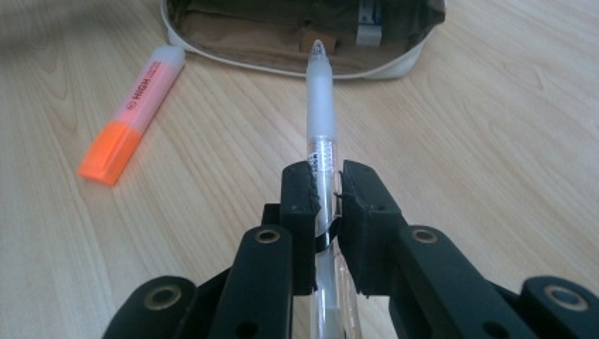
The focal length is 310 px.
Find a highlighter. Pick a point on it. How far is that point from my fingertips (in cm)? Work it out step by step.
Where the fingertips would meet: pixel (323, 187), depth ≈ 11.2 cm
Highlighter: pixel (117, 140), depth ≈ 20.3 cm
Forward = object depth − fingertip depth = 20.3 − 11.2 = 9.1 cm
Right of the fingertips ≈ -12.9 cm
Down from the fingertips ≈ -2.5 cm
Total distance = √(forward² + right² + down²) = √(9.1² + (-12.9)² + (-2.5)²) = 16.0 cm
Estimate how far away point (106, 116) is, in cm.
23.2
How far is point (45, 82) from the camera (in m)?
0.26
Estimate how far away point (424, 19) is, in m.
0.22
